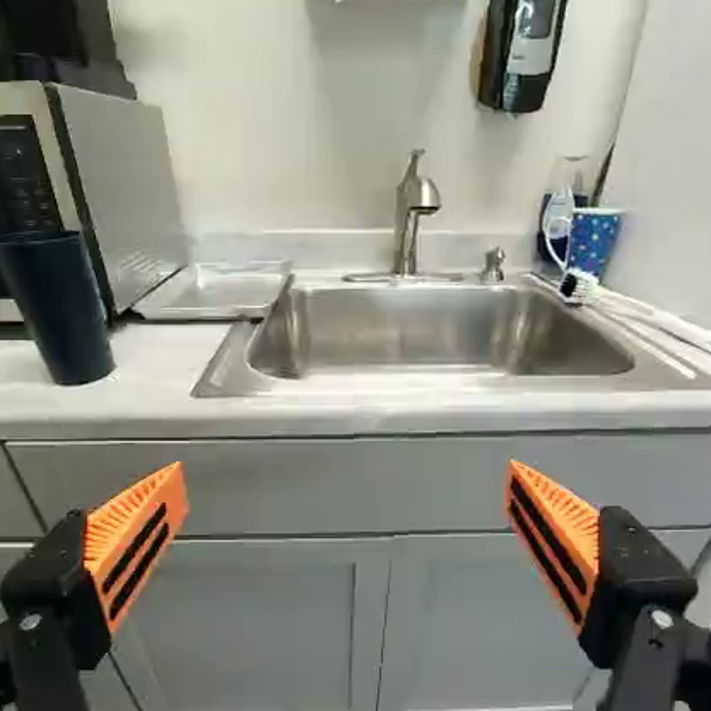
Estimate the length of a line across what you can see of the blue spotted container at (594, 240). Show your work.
Actual span ≈ 7.6 cm
Opposite edges: (571, 235), (613, 244)
Span in pixels = sqrt((613 - 571)^2 + (244 - 235)^2) = 43 px
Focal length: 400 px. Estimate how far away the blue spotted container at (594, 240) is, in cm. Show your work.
Distance = focal length * actual span / span in pixels = 400 * 7.6 / 43 = 70.7 cm
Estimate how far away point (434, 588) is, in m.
0.533
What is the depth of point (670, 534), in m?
0.507
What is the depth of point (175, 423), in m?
0.423
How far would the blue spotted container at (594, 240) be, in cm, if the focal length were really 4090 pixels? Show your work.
Distance = focal length * actual span / span in pixels = 4090 * 7.6 / 43 = 722.9 cm
